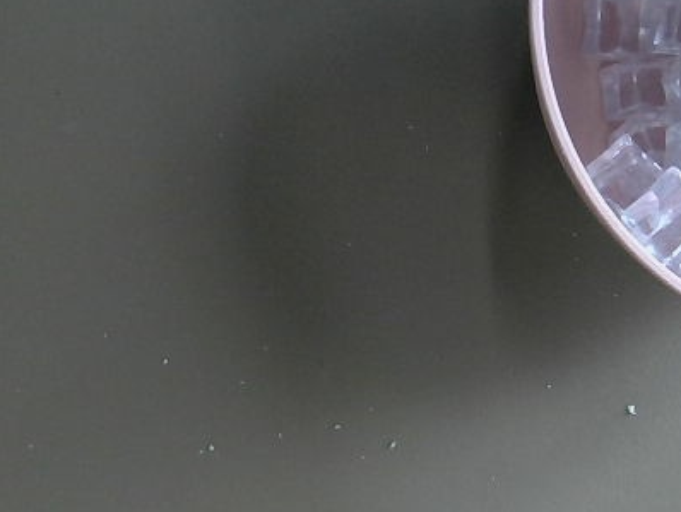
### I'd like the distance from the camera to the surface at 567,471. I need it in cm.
roughly 31.7 centimeters

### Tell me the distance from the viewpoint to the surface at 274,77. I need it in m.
roughly 0.321 meters

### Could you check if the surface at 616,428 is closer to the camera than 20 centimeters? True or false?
false

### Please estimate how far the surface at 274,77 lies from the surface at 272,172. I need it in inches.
roughly 1.5 inches

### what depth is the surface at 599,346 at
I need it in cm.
roughly 31.5 centimeters

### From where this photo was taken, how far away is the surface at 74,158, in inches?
roughly 12.8 inches

